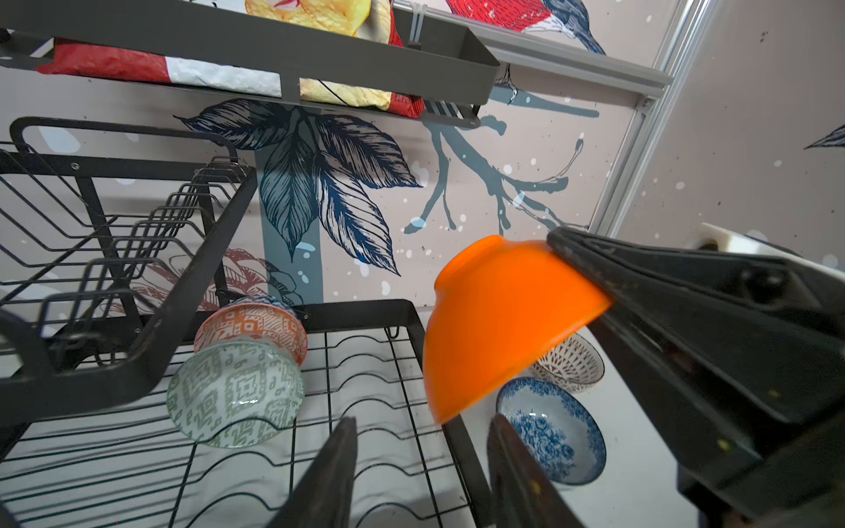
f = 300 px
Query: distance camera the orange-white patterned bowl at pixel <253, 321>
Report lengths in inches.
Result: Maybe 12.7 in.
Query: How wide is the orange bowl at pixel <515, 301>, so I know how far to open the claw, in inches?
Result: I'd estimate 2.9 in.
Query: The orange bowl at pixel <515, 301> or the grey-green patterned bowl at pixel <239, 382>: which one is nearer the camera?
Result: The orange bowl is nearer the lens.
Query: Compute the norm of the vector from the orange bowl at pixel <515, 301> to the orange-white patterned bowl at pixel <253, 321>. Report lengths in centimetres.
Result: It's about 30.6 cm.
